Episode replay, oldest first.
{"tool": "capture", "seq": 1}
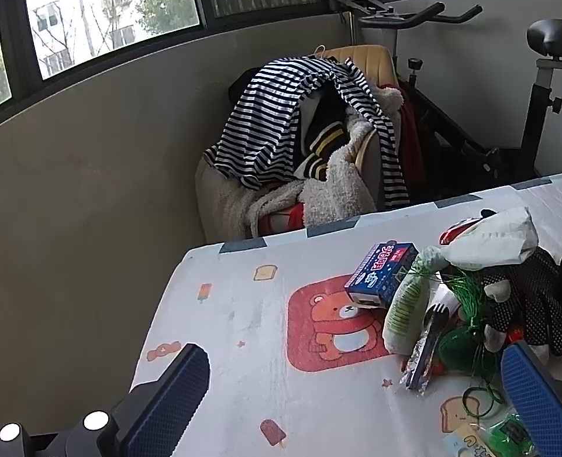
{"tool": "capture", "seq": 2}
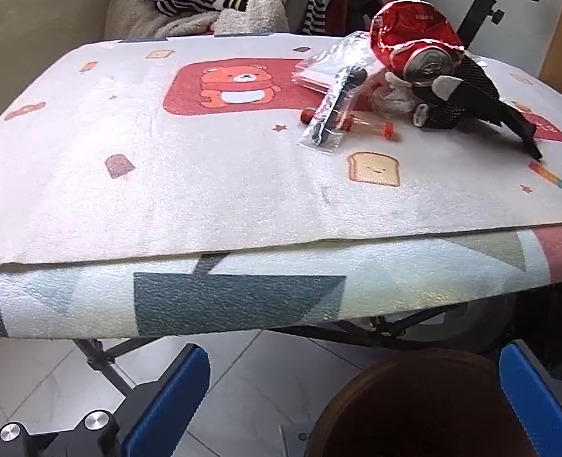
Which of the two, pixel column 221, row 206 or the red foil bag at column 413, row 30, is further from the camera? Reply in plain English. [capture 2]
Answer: The red foil bag at column 413, row 30 is deeper.
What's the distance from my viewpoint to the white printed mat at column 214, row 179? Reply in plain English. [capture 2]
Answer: 25.2 centimetres or so.
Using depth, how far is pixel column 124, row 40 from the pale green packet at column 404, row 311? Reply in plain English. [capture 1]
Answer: Straight line: 127.3 centimetres.
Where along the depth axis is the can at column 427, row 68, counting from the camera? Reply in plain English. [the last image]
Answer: 29.0 centimetres, roughly.
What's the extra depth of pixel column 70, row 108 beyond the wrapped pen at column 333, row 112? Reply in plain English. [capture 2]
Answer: Around 5.5 centimetres deeper.
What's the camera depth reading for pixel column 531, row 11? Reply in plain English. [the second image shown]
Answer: Depth: 87.1 centimetres.
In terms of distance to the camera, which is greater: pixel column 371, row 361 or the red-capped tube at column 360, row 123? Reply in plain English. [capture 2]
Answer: Pixel column 371, row 361 sits farther back.
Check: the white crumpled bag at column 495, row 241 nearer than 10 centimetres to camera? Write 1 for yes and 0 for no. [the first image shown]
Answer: 0
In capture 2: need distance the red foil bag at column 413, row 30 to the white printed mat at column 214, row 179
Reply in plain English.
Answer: I'd say 25.7 centimetres.
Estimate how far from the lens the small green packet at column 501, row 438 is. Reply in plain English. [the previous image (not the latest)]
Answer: About 24.2 centimetres.
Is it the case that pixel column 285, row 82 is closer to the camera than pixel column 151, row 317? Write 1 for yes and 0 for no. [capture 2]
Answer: 0
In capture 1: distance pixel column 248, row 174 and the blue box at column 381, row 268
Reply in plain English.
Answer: The distance is about 64.7 centimetres.
